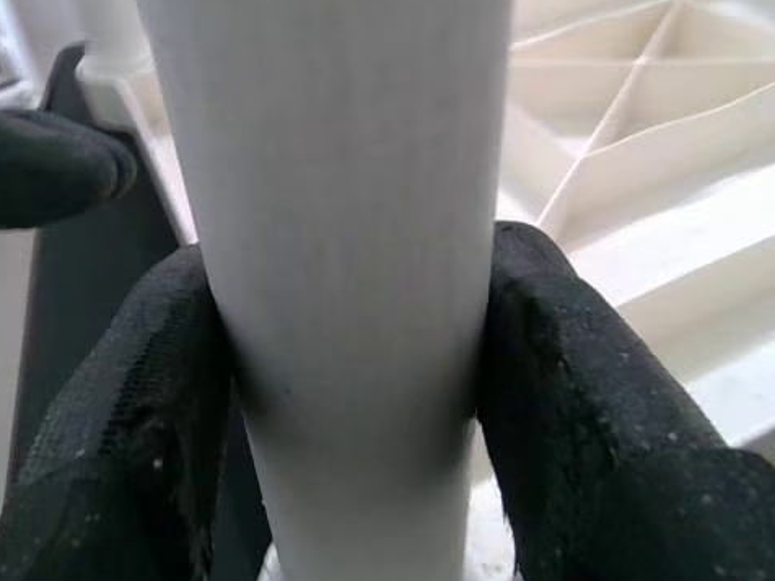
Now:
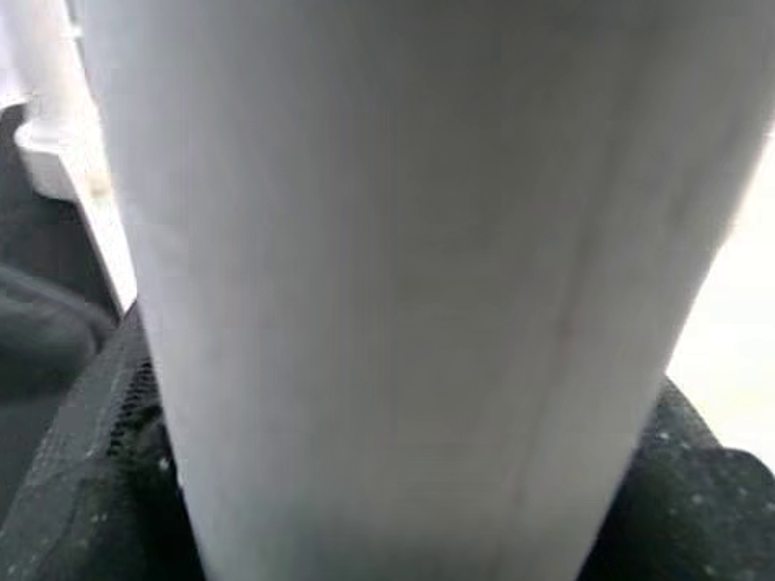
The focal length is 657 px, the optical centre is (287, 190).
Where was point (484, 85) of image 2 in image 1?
out of view
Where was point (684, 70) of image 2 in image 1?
out of view
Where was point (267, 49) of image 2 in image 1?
out of view
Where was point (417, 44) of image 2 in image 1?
out of view
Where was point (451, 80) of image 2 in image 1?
out of view
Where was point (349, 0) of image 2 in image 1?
out of view
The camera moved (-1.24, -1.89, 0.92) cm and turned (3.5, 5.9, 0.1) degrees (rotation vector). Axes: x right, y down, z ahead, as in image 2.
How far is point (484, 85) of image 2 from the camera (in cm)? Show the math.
Same point in image 1: out of view, so can't triangulate
Estimated depth ≈ 4.0 cm
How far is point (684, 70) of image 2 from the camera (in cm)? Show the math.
Same point in image 1: out of view, so can't triangulate
Estimated depth ≈ 4.0 cm
